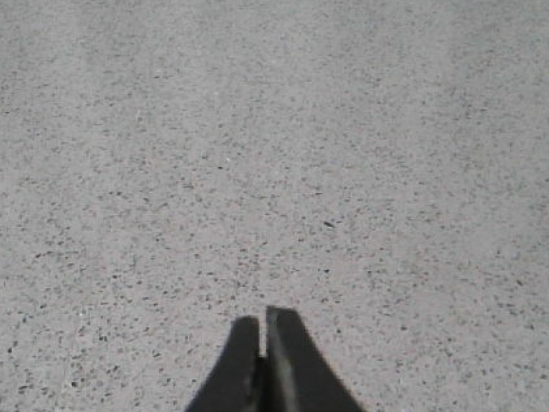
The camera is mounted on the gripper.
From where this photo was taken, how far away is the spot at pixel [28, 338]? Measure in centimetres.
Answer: The spot at pixel [28, 338] sits about 30.0 centimetres away.
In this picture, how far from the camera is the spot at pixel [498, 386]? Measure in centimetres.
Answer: I'd estimate 28.6 centimetres.
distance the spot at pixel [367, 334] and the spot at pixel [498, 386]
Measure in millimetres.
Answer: Just about 60 millimetres.
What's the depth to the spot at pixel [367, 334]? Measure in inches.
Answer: I'd estimate 12.0 inches.
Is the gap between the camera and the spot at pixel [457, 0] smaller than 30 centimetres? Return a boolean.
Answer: False
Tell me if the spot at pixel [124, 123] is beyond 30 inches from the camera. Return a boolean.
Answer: False
